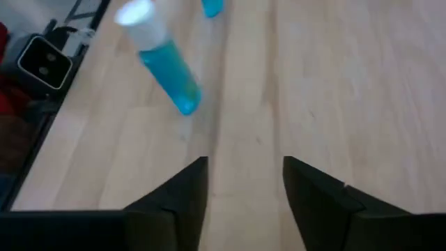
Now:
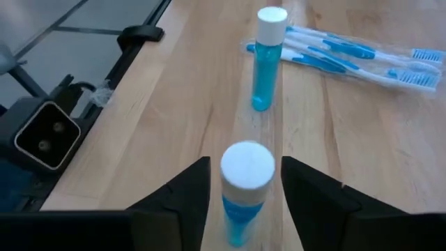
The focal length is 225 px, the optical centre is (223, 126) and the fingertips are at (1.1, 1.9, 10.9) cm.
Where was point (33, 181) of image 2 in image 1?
[47, 101]
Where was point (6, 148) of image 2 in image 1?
[12, 69]
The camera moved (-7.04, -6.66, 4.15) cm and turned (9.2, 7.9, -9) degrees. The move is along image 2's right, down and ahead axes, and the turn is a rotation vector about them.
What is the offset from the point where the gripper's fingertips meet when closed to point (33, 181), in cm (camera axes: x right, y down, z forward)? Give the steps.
Match in image 1: (47, 101)
Lens distortion: small
Without the rotation = (47, 101) rotated by (-9.2, -7.9, 9) degrees = (-2, 103)
Parallax in y = 103 − 181 = -78 px
Pixels from centre = 103 − 126 = -23 px
Depth = (focal length × move down − pixels from centre × move ahead) ÷ parallax = (225 × (-6.66) − (-23) × 4.15) ÷ (-78) = (-1498.5 − (-95.45)) ÷ (-78) = -1403.05 ÷ (-78) = 18.0 cm
Right of the camera ≈ -15.5 cm
Down from the camera ≈ 4.4 cm
From the fingertips = (right, down, depth) − fingertips = (-15.5, 4.4, 18.0) − (1.1, 1.9, 10.9) = (-16.6, 2.5, 7.1) cm
Between the fingers? no
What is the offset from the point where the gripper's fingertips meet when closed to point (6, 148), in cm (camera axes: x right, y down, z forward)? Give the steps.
Match in image 1: (12, 69)
Lens distortion: small
Without the rotation = (12, 69) rotated by (-9.2, -7.9, 9) degrees = (-33, 63)
Parallax in y = 63 − 148 = -85 px
Pixels from centre = 63 − 126 = -63 px
Depth = (focal length × move down − pixels from centre × move ahead) ÷ parallax = (225 × (-6.66) − (-63) × 4.15) ÷ (-85) = (-1498.5 − (-261.45)) ÷ (-85) = -1237.05 ÷ (-85) = 14.6 cm
Right of the camera ≈ -14.3 cm
Down from the camera ≈ 1.5 cm
From the fingertips = (right, down, depth) − fingertips = (-14.3, 1.5, 14.6) − (1.1, 1.9, 10.9) = (-15.4, -0.4, 3.7) cm
Between the fingers? no
